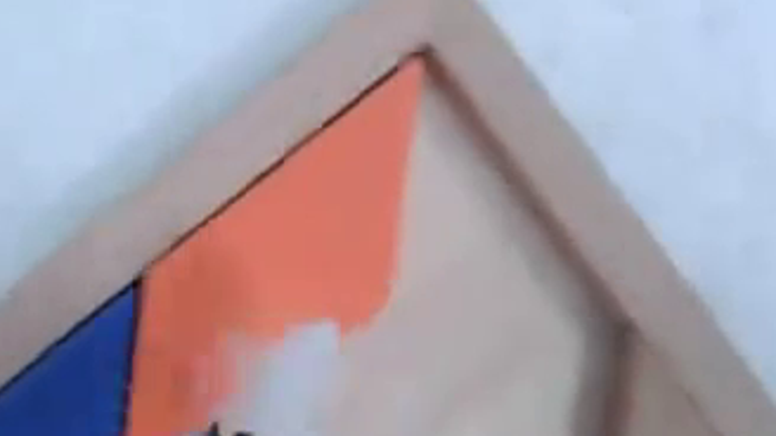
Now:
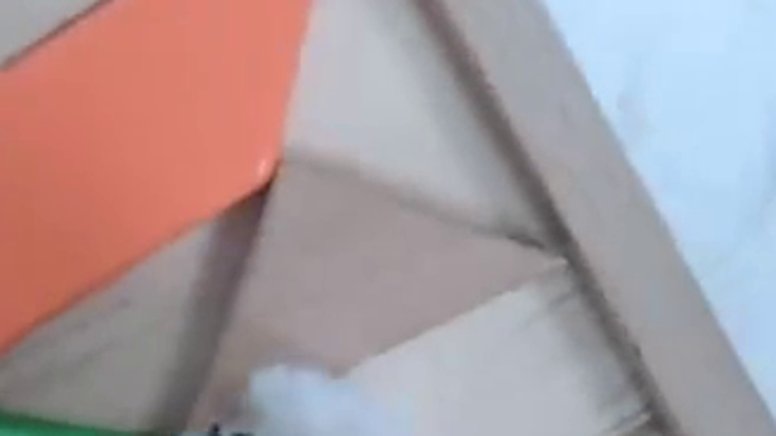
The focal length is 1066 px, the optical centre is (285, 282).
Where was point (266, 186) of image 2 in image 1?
moved
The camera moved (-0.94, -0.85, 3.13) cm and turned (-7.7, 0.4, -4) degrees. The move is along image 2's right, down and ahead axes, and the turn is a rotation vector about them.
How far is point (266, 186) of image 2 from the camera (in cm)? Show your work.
In image 1: it moved, so can't triangulate
Estimated depth ≈ 12.6 cm
